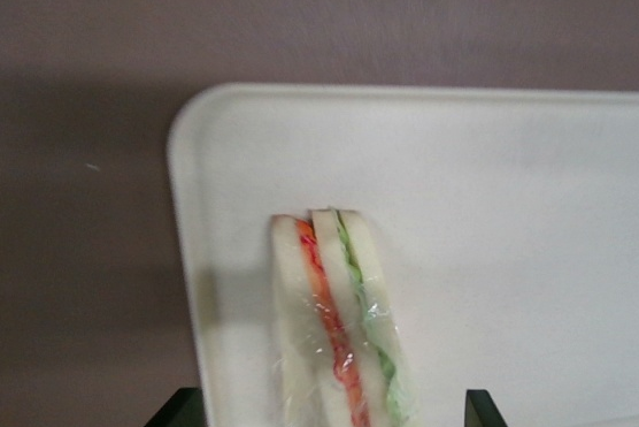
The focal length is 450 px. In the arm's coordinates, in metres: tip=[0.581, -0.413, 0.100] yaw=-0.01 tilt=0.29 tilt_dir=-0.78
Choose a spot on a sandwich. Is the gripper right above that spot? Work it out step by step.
Sandwich: at (345, 374)
Going straight down, the gripper lands at: (323, 332)
Error right in the picture ≈ 0.007 m
Error up in the picture ≈ -0.015 m
Picture right, in the arm's axes = (cos(yaw), sin(yaw)) = (cos(-0.01), sin(-0.01)) = (1.000, -0.010)
Picture up, in the arm's axes = (-sin(yaw), cos(yaw)) = (0.010, 1.000)
Move = error right × picture right + error up × picture up = 0.007 × (1.000, -0.010) + (-0.015) × (0.010, 1.000) = (0.007, -0.015) m
Goal = tip + move = (0.581, -0.413) + (0.007, -0.015) = (0.588, -0.428) m
Length of the move = √(0.007² + (-0.015)²) = 0.017 m
Lined up (within 0.02 m)? 0.017 < 0.02, so yes
